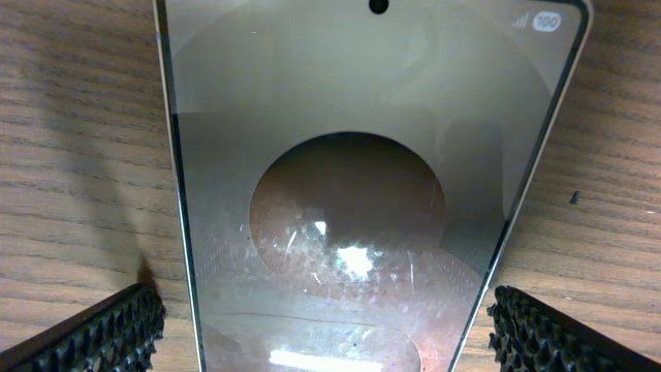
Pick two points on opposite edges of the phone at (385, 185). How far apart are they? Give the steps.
Physical size ≈ 8.6 cm
Edges: (177, 185), (527, 185)
Apparent size = 527 - 177 = 350 px
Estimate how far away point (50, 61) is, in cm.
6.5
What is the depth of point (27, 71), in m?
0.066
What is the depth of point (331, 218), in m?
0.084
